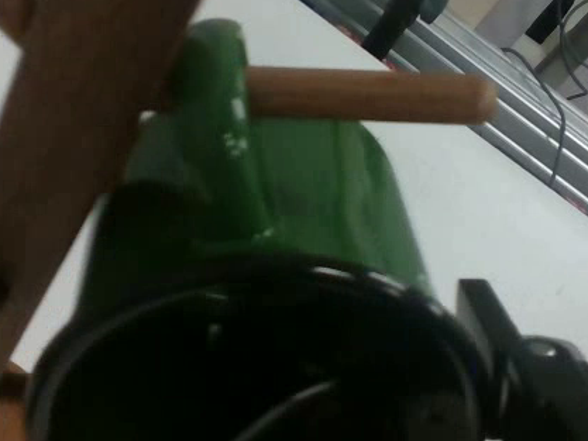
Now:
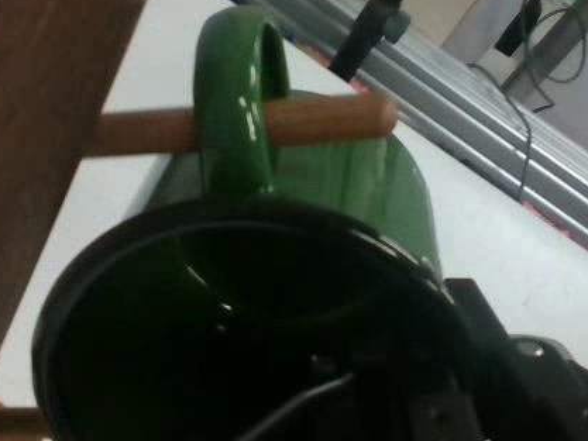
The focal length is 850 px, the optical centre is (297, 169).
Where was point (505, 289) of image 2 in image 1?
[538, 278]
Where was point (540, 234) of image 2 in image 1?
[575, 223]
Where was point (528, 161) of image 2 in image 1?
[561, 149]
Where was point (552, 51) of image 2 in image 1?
[585, 39]
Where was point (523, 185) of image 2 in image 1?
[555, 174]
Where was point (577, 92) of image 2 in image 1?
out of view
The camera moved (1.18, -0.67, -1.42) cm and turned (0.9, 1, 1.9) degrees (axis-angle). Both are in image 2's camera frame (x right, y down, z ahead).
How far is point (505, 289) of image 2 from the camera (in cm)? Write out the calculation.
Match in image 1: (538, 278)
Lens distortion: small
Without the rotation = (538, 278) rotated by (-0.9, -1, -1.9) degrees = (526, 283)
Parallax in x = 526 − 505 = 21 px
Pixels from centre = 526 − 297 = 229 px
Depth = (focal length × move right − pixels from centre × move ahead) ÷ parallax = (850 × 1.18 − 229 × (-1.42)) ÷ 21 = (1003 − (-325.18)) ÷ 21 = 1328.18 ÷ 21 = 63.2 cm
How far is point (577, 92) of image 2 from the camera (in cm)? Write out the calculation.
Match in image 1: out of view, so can't triangulate
Depth by eye ≈ 105.2 cm
